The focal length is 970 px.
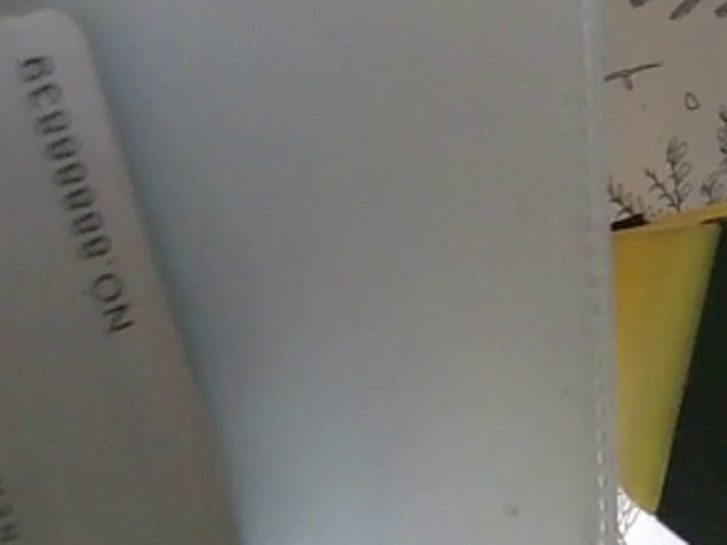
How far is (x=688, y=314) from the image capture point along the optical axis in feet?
0.364

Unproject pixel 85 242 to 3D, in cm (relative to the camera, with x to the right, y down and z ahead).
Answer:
(-2.5, -0.3, 8.6)

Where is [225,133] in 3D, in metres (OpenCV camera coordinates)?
(-0.013, -0.013, 0.091)

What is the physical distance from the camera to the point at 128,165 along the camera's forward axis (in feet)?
0.297

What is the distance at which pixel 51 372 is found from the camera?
0.283 feet

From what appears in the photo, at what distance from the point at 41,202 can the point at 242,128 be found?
0.020 m

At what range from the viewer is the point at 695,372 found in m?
0.111

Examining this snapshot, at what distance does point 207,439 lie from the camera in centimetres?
9.6

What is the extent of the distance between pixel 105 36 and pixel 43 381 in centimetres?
3.2

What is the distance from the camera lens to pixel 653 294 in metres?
0.113

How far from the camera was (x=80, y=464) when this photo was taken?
89 mm

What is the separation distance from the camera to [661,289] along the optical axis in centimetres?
11.3

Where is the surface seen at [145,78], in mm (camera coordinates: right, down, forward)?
(-20, -18, 90)

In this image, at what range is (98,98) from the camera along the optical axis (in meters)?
0.086
